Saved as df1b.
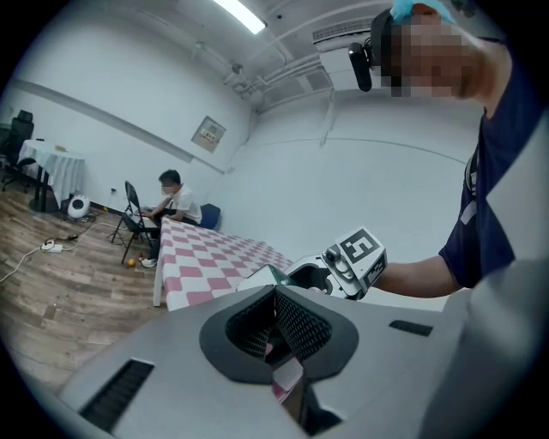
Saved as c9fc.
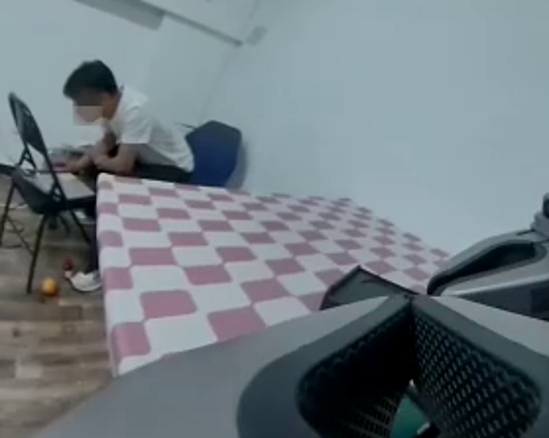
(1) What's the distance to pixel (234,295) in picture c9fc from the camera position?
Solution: approximately 58 cm
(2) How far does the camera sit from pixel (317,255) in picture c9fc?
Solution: approximately 79 cm
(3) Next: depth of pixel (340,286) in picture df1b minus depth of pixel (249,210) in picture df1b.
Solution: approximately -152 cm
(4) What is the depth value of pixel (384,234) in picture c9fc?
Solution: approximately 104 cm
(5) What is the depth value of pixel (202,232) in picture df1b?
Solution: approximately 82 cm
